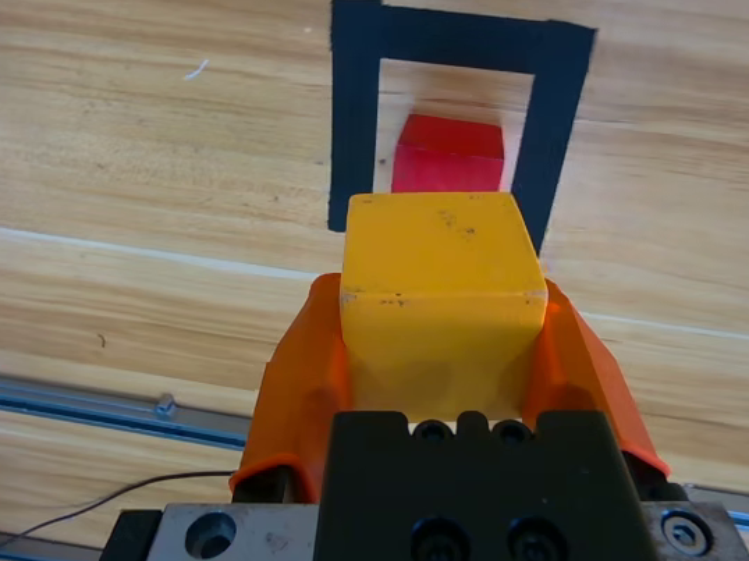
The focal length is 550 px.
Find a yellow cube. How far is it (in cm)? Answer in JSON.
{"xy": [443, 291], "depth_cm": 11.9}
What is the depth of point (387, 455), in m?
0.078
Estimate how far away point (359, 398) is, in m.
0.134
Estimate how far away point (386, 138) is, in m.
0.238
